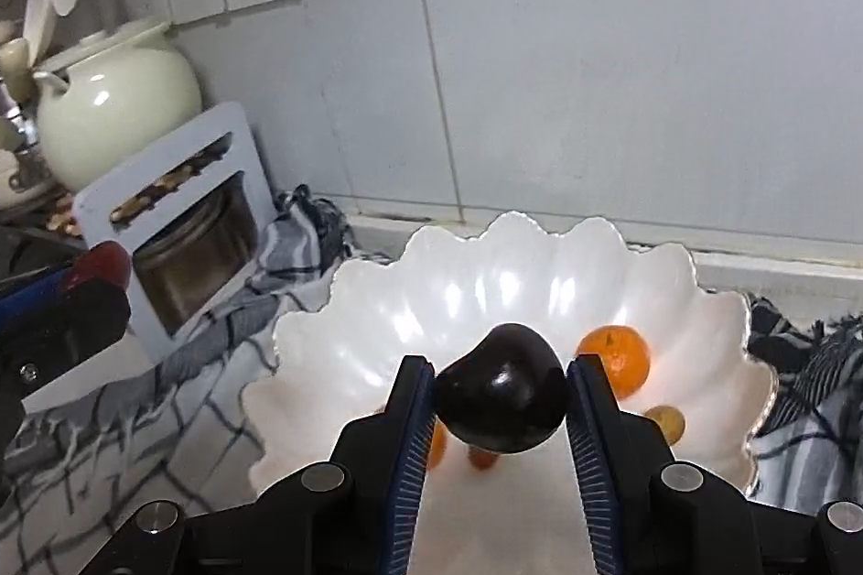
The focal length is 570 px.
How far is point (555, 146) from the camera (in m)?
0.39
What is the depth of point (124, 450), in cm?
31.3
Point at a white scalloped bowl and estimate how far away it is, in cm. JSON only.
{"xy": [499, 549], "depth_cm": 25.1}
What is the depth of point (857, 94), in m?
0.29
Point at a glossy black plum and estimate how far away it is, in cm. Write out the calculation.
Pixel: (503, 396)
Opposite edges: (469, 352), (542, 441)
Size in the image = √((542 − 469)² + (441 − 352)²) = 115 px
Actual size ≈ 2.5 cm
Distance from the camera = focal length × actual size / size in the image = 570 × 2.5 / 115 = 12.4 cm
